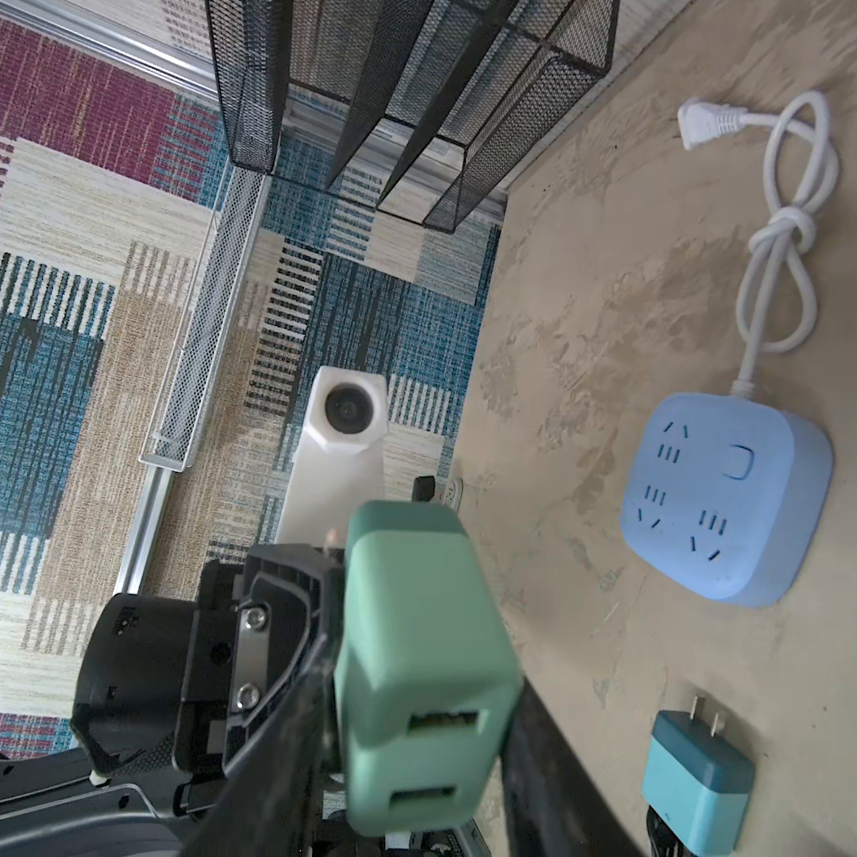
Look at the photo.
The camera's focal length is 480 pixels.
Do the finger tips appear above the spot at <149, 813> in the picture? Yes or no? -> yes
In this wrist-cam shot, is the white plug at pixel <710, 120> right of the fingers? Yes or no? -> yes
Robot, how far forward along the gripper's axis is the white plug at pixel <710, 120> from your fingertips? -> approx. 325 millimeters
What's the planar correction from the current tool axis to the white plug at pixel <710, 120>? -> 205 millimeters to the right / 115 millimeters up
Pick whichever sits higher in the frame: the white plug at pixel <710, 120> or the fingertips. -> the white plug at pixel <710, 120>
